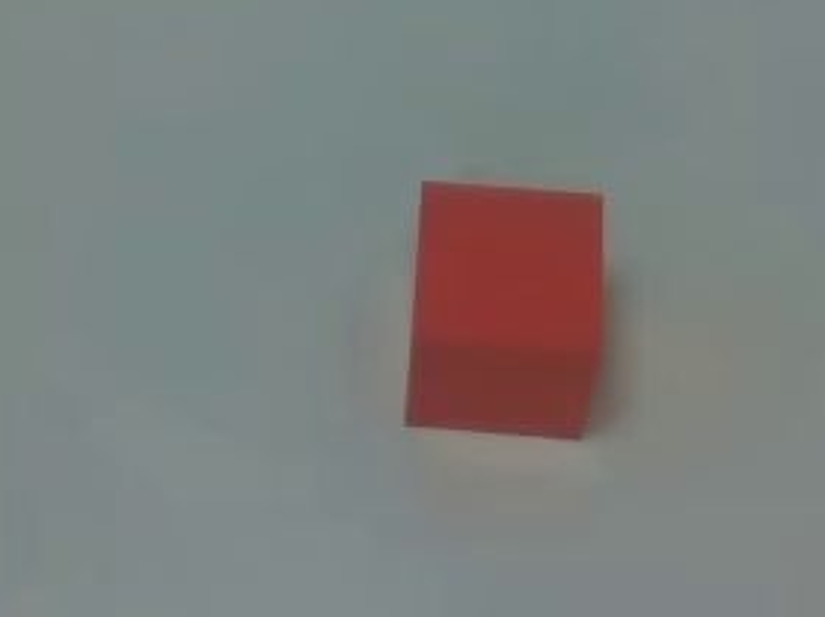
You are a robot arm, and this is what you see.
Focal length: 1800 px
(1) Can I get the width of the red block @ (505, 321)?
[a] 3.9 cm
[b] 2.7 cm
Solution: a
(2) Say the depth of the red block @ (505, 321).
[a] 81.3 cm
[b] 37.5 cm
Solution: b
